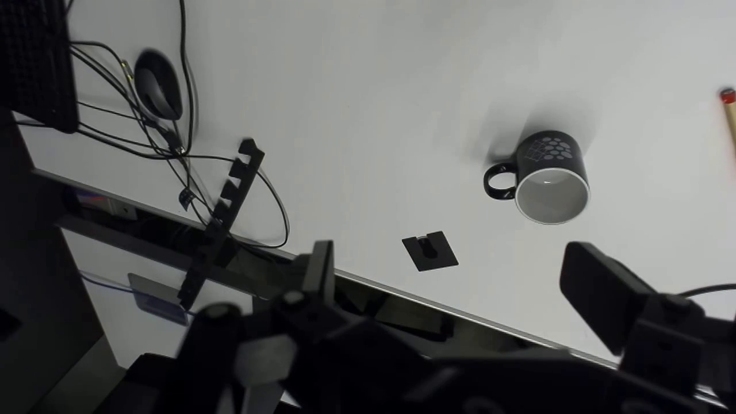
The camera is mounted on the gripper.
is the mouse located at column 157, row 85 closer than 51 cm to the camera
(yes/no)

No.

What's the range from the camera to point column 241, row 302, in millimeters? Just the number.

1026

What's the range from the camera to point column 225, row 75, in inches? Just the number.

26.5

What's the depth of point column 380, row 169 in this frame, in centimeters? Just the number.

68.4

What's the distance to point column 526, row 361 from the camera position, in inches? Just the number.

3.8

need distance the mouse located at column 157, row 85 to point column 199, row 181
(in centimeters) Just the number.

20.7

